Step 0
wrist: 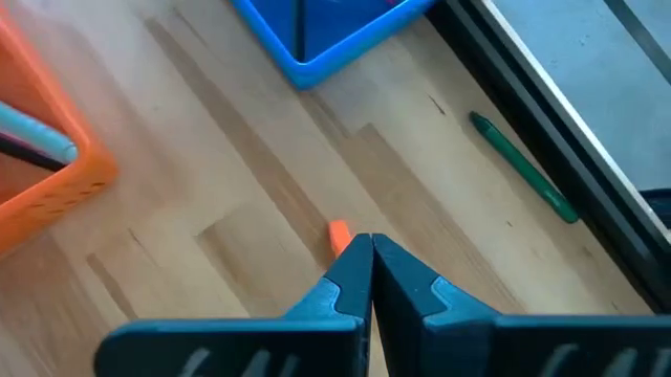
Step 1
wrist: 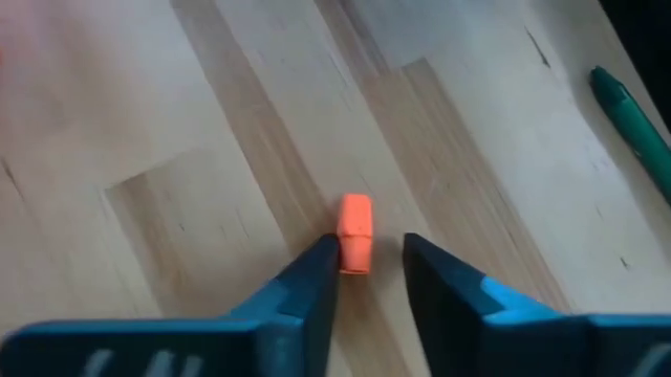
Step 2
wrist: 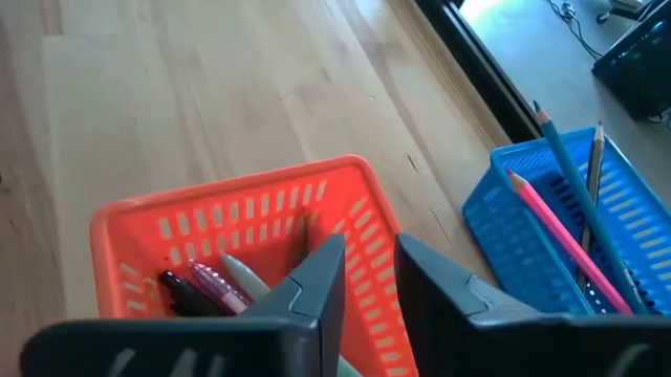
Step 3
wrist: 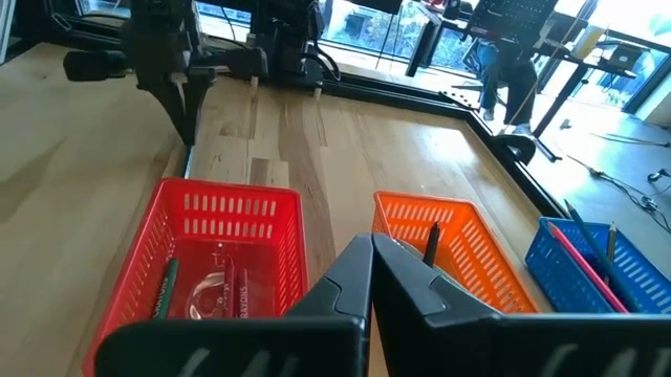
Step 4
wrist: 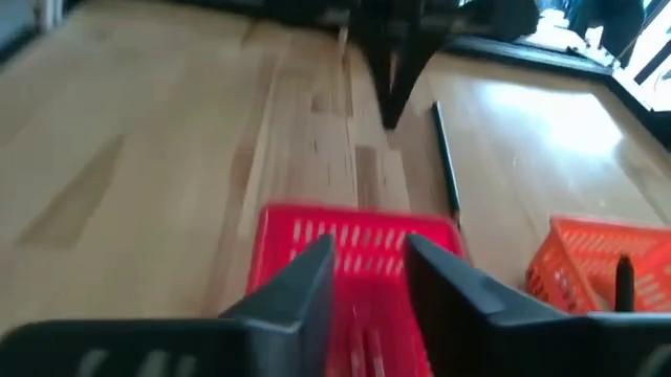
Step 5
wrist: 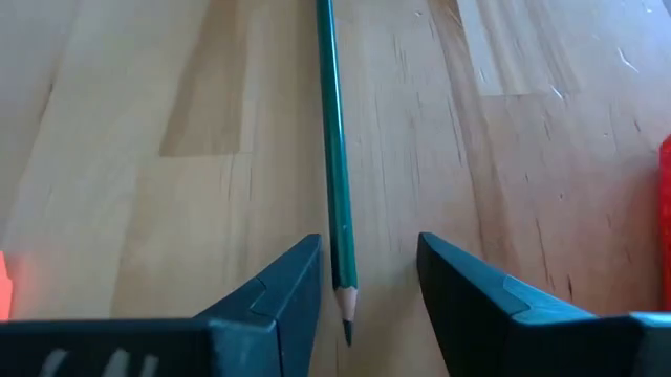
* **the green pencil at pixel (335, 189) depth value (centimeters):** 11.3
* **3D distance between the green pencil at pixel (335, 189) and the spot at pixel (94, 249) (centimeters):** 8.4
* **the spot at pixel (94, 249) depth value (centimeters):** 11.3
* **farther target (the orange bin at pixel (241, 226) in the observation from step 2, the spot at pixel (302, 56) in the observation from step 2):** spot at pixel (302, 56) in the observation from step 2
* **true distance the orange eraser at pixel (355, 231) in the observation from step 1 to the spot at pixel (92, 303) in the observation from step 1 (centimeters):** 8.2
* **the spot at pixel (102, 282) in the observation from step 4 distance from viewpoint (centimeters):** 19.4
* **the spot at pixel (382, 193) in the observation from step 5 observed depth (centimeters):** 11.6
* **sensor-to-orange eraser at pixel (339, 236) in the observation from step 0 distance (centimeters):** 18.3
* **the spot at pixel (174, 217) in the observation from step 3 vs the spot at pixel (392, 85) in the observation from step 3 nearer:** spot at pixel (174, 217) in the observation from step 3
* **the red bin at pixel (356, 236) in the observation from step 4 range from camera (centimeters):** 20.3
